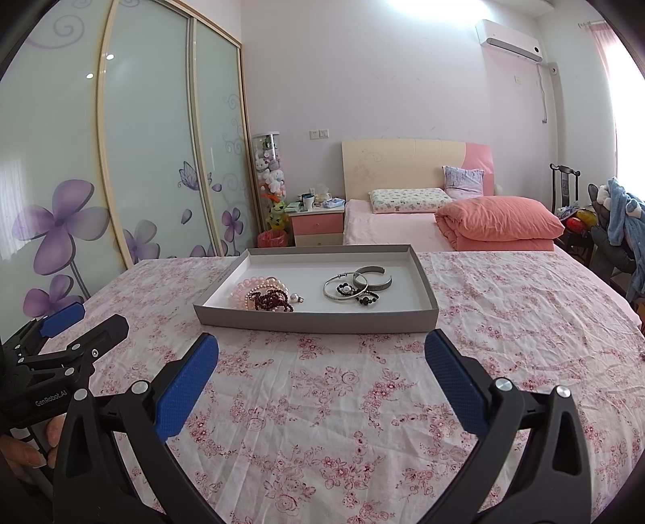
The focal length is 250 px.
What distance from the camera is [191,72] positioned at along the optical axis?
1145mm

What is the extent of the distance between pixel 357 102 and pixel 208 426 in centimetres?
241.2

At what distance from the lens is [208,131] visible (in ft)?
4.912

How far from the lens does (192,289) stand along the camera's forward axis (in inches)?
17.11

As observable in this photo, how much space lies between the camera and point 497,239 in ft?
3.294

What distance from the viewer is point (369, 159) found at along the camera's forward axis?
2075 mm

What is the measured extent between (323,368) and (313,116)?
7.542 feet

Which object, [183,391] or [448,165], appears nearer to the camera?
[183,391]

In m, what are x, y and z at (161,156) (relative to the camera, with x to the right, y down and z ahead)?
(-0.905, -0.596, 1.099)

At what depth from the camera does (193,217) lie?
4.747 feet

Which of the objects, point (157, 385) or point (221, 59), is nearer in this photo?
point (157, 385)

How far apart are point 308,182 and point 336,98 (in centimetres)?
87.2

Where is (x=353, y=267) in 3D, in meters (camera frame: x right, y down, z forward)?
(0.057, 0.010, 0.452)

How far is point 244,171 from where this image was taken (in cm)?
214.3

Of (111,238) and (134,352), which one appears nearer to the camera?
(134,352)

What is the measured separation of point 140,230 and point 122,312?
85.0 centimetres

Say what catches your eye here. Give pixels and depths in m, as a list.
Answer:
- table (322, 423): 0.188 m

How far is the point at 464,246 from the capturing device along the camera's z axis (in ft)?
3.639
